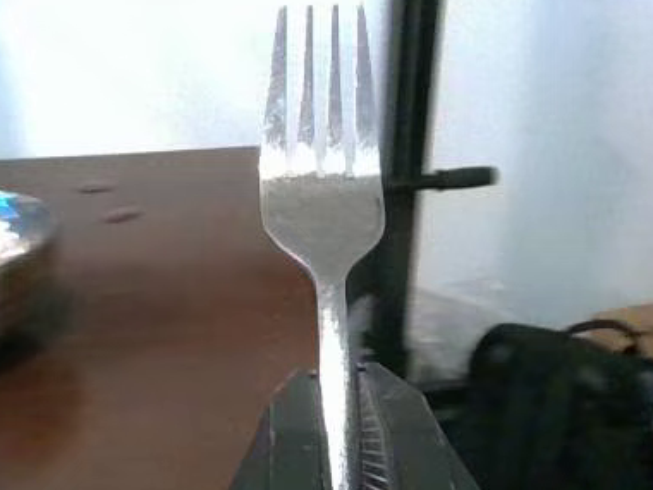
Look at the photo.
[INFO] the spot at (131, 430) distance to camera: 0.315 meters.
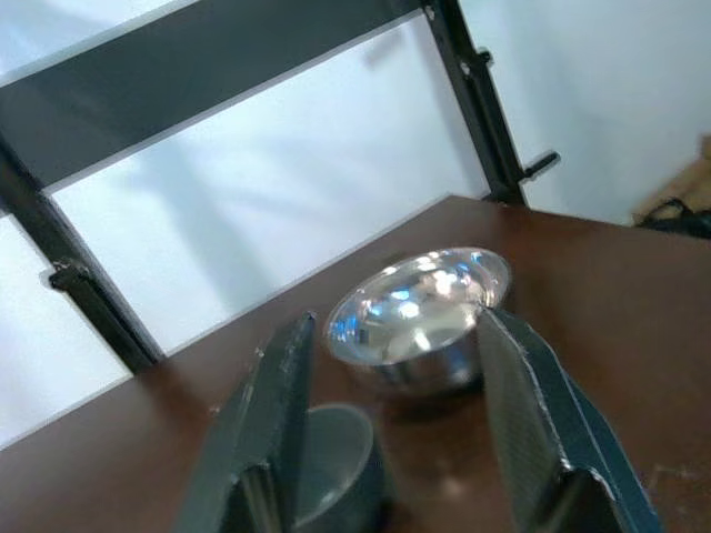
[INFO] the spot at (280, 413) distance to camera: 0.074 meters.
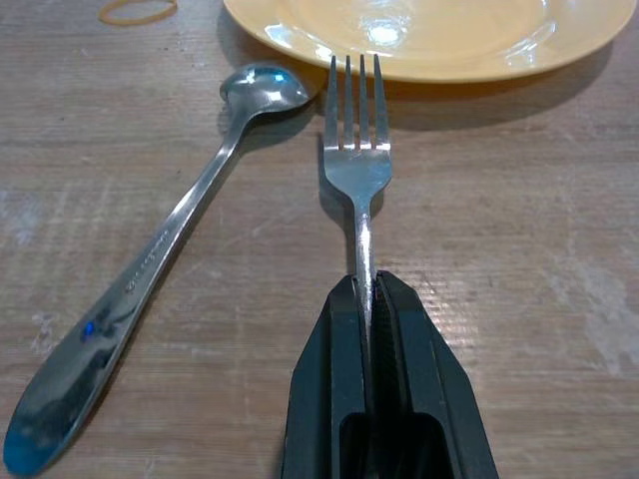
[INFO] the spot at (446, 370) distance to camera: 0.072 meters.
